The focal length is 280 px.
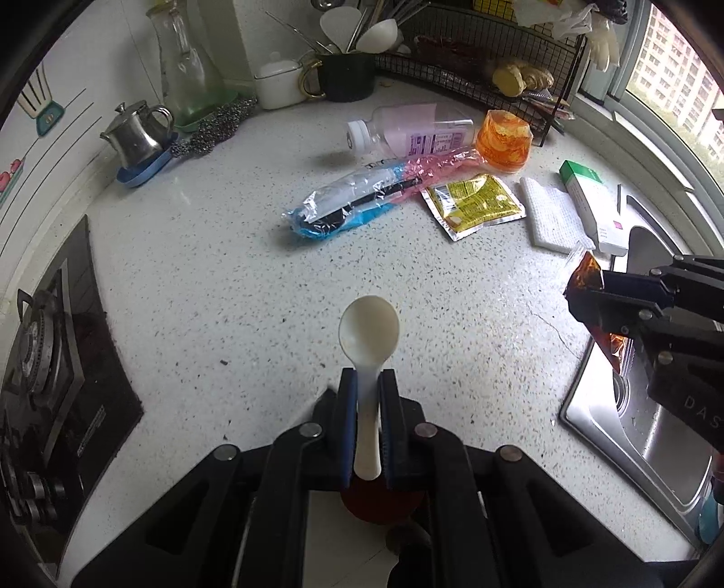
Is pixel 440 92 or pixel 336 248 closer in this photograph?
pixel 336 248

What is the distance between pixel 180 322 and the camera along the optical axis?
0.20m

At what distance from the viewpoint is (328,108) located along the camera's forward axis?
326 millimetres

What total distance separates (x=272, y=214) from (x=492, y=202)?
0.701 ft

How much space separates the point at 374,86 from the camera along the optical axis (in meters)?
0.34

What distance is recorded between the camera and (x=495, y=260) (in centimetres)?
21.8

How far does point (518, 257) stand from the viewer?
0.718ft

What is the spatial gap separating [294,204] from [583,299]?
0.24m

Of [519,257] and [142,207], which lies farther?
[142,207]

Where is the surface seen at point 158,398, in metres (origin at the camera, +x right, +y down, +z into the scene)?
(-0.178, 0.080, 0.175)

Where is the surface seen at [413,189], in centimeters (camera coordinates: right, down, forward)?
(4.3, -10.4, 23.2)

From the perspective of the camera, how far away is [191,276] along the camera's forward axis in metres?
0.22

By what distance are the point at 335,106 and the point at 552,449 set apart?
47.5cm

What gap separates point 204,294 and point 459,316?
0.21m

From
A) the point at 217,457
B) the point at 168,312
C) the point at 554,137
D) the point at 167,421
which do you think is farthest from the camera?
the point at 554,137

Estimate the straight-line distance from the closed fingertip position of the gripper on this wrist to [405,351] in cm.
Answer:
6.6

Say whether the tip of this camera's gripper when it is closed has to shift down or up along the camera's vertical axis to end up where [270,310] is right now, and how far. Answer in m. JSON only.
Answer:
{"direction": "up", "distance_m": 0.030}

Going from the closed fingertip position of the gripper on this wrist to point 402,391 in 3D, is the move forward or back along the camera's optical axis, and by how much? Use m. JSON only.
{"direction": "forward", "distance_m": 0.049}

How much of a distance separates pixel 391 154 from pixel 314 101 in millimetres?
198

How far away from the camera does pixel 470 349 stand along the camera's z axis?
18.9 centimetres

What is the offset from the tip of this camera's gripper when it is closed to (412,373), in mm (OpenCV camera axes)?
(32, 13, 53)

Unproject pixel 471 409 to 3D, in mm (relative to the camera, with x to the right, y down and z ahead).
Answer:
(73, 74, 172)

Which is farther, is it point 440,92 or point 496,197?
point 440,92

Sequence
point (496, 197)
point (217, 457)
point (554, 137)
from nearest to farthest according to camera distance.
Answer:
point (217, 457), point (496, 197), point (554, 137)

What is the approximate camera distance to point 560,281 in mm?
208

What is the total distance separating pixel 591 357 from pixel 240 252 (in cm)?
32.5

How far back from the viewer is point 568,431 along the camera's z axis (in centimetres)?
15.7
